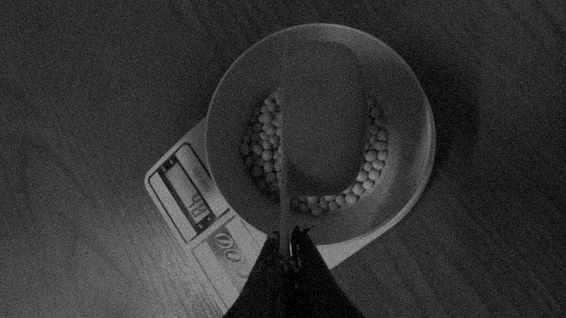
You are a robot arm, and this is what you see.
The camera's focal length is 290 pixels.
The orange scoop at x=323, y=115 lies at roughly 94 mm from the camera.
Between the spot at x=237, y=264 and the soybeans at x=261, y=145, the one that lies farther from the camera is the spot at x=237, y=264.
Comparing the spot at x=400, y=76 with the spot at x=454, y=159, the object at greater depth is the spot at x=454, y=159.
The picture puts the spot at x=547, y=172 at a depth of 195 mm.
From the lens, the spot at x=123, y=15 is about 280 mm away.
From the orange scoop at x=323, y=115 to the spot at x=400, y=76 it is 74 mm.
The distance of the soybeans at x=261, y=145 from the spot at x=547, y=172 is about 197 mm.
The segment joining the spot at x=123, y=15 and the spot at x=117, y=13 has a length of 8 mm.
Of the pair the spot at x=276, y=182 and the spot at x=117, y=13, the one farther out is the spot at x=117, y=13.
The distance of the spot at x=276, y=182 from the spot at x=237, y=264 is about 85 mm.
